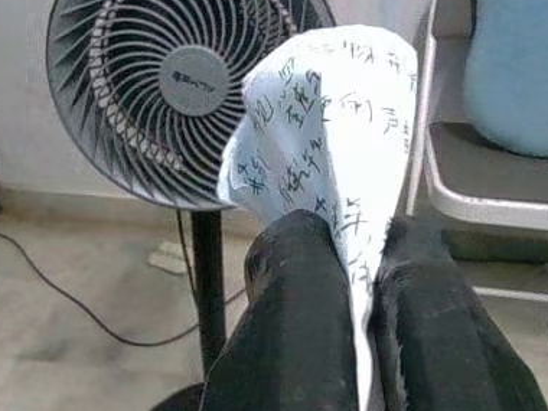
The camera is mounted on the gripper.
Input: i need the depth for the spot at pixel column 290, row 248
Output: I'd estimate 7.7 cm.
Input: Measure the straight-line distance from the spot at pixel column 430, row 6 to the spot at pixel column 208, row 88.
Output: Estimated: 76.3 cm.
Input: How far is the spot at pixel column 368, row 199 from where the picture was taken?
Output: Close to 8.1 cm.
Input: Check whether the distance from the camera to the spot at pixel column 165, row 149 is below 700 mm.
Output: Yes.
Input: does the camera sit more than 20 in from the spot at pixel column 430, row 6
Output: Yes.
